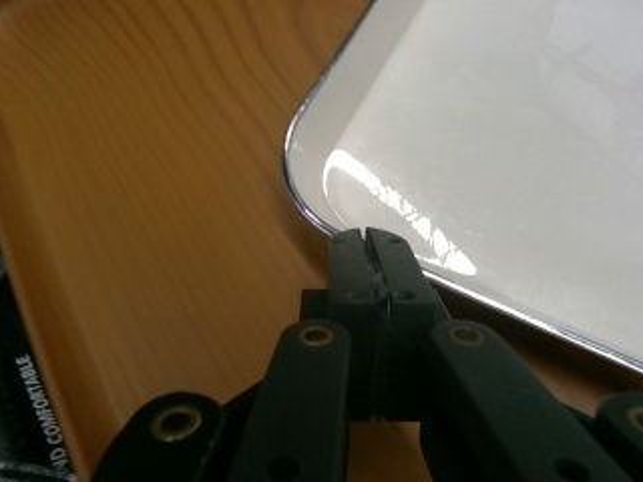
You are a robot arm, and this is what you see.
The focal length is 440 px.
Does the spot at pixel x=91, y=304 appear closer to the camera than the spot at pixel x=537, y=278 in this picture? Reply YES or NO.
NO
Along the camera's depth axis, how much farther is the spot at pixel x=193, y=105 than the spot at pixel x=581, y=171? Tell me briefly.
by 3.9 cm
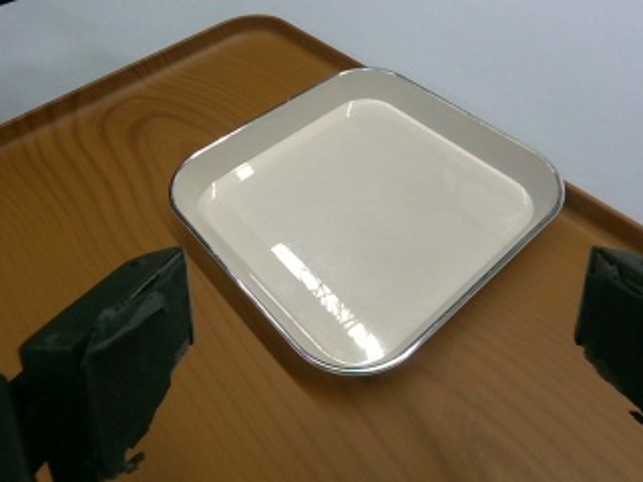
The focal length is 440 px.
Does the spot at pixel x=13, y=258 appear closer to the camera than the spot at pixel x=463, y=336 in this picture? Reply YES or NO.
NO
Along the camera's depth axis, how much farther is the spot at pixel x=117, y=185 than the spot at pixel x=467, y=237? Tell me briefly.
by 5.0 cm
